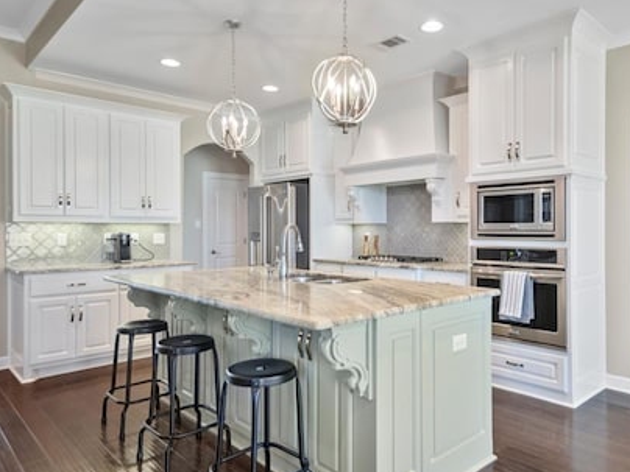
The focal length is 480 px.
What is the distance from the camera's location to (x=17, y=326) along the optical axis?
4.49m

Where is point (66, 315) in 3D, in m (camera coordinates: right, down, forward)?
(-2.18, 0.69, 4.41)

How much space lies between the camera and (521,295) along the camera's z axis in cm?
351

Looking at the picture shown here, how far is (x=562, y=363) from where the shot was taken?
11.1 feet

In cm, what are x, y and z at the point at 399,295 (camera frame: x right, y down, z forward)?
(43, 29, 237)

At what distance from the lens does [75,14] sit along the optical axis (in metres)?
3.36

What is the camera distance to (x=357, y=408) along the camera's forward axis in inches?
83.4

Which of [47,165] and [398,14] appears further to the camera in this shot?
[47,165]

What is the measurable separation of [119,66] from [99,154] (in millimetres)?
909

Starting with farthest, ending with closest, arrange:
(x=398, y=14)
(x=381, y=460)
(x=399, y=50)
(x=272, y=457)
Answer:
(x=399, y=50) → (x=398, y=14) → (x=272, y=457) → (x=381, y=460)

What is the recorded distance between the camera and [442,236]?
198 inches

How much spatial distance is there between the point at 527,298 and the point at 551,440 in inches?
40.6

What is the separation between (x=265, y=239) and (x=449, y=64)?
2.95 metres

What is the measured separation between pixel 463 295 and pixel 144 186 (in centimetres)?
389

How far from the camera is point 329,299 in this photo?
7.28 ft

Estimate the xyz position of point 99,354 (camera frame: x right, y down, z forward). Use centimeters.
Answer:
(-198, 109, 461)

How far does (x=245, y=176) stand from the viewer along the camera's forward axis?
7.76 metres

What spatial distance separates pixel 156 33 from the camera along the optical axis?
3.68 metres

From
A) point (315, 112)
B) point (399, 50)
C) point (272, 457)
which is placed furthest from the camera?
point (315, 112)

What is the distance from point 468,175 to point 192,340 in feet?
8.30

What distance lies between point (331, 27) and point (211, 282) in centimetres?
206

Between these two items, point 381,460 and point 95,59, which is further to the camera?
point 95,59

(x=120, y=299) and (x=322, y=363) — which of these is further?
(x=120, y=299)
